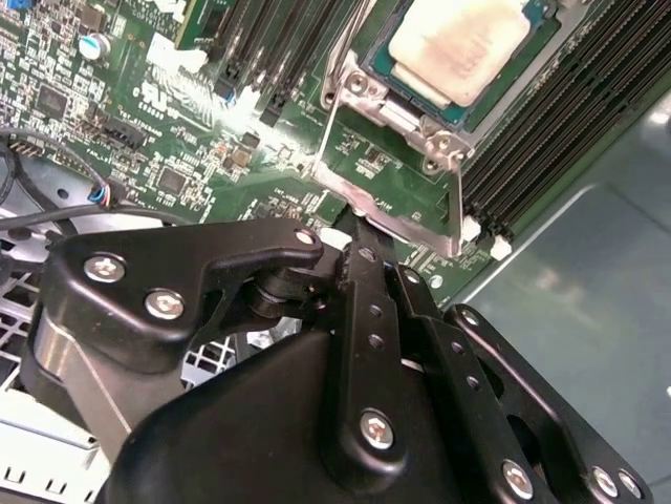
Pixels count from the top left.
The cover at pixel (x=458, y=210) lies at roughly 191 millimeters from the camera.
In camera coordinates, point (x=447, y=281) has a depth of 234 millimeters.
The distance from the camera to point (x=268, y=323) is 107 millimeters.
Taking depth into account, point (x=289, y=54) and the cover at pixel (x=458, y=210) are 99 millimeters apart.
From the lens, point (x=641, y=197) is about 166 millimeters away.
